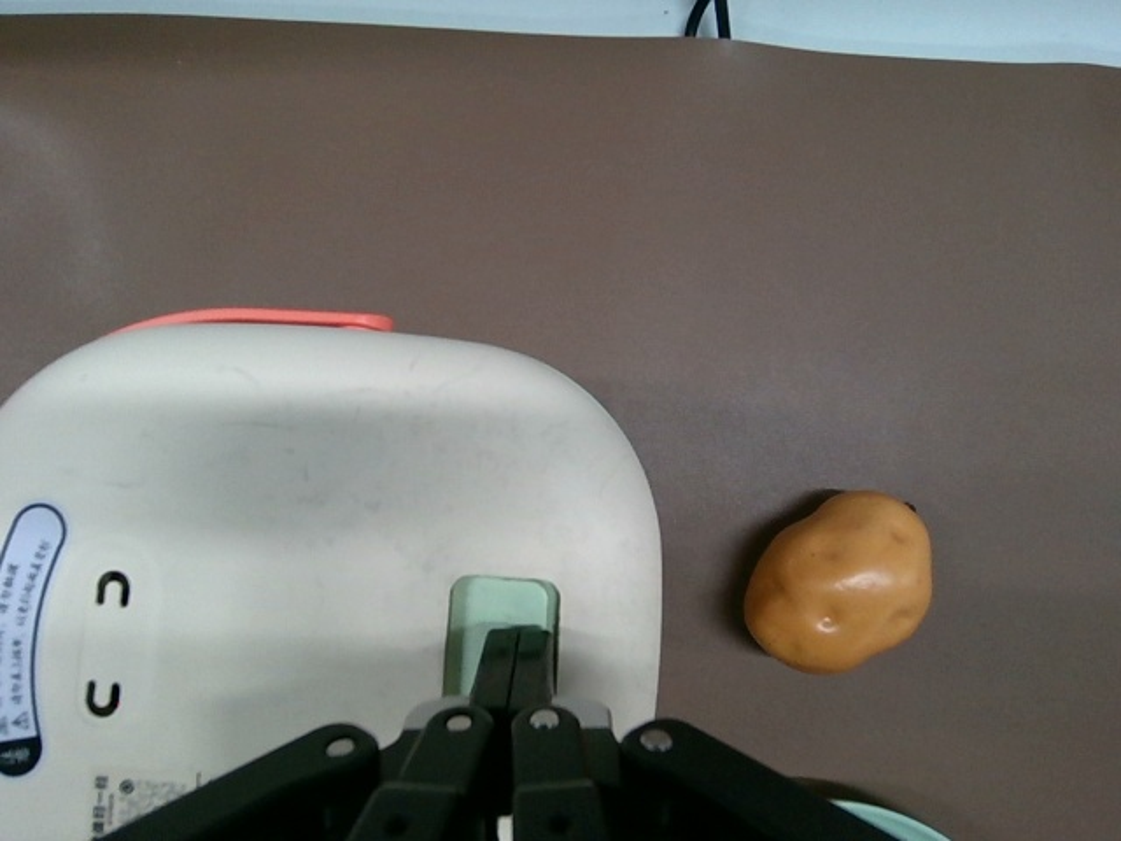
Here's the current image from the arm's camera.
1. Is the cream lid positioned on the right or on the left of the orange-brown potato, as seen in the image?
left
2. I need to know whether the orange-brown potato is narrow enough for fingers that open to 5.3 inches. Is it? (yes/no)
yes
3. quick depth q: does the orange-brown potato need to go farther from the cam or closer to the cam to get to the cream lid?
closer
